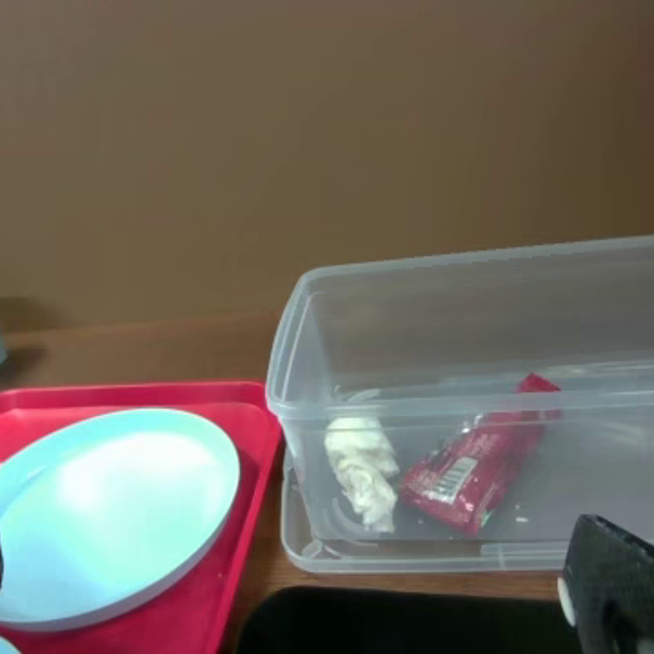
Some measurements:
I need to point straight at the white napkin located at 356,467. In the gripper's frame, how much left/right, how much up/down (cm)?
You'd move 3.6 centimeters right and 11.6 centimeters down.
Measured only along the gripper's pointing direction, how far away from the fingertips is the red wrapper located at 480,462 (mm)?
Around 152 millimeters to go.
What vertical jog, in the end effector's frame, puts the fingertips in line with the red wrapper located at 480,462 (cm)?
Move the gripper 10.1 centimeters down.
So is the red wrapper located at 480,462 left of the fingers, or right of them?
The answer is right.
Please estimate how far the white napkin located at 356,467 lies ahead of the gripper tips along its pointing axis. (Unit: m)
Around 0.167 meters forward.
